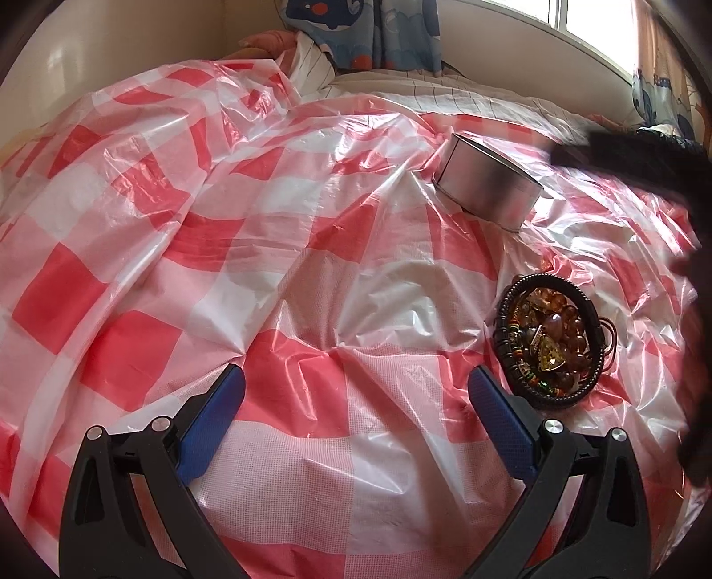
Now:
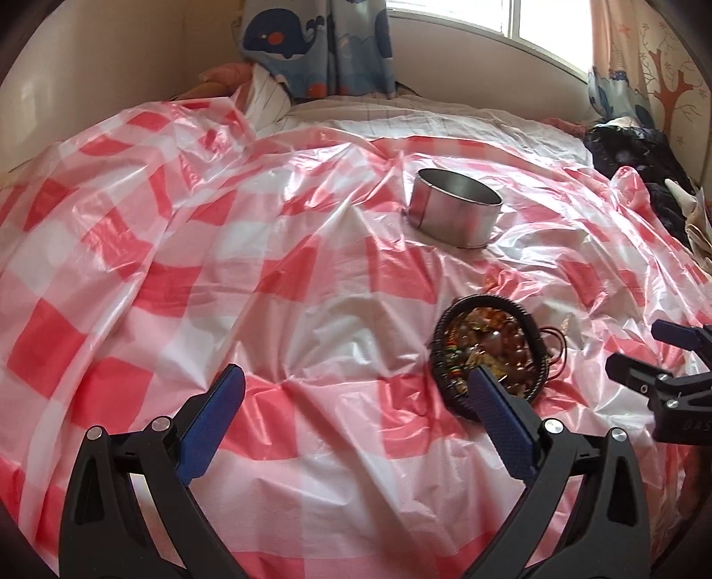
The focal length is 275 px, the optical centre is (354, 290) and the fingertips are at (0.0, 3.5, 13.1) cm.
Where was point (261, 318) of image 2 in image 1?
[312, 276]
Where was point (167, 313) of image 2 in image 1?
[202, 266]
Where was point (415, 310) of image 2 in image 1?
[477, 284]
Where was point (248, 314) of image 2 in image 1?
[298, 271]
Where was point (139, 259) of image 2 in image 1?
[174, 207]
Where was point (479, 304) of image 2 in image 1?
[541, 284]
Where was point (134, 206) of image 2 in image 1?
[172, 155]
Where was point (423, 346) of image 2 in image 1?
[483, 322]
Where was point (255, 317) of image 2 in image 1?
[305, 275]
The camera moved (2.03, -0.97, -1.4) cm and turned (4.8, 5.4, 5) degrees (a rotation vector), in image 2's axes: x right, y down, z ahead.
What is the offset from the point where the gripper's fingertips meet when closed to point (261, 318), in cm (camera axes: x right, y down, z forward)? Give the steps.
Match in image 1: (312, 276)
Lens distortion: too large to triangulate
Estimated depth ≈ 15.9 cm
Right of the camera ≈ -5.6 cm
Down from the camera ≈ 1.7 cm
Offset = (right, down, depth) - fingertips = (-5.6, 1.7, 15.9) - (0.0, 3.5, 13.1) = (-5.6, -1.8, 2.8) cm
Between the fingers? no
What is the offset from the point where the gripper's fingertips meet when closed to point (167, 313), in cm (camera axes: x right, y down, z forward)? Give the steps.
Match in image 1: (202, 266)
Lens distortion: too large to triangulate
Estimated depth ≈ 16.8 cm
Right of the camera ≈ -13.8 cm
Down from the camera ≈ 1.7 cm
Offset = (right, down, depth) - fingertips = (-13.8, 1.7, 16.8) - (0.0, 3.5, 13.1) = (-13.8, -1.8, 3.7) cm
Between the fingers? no
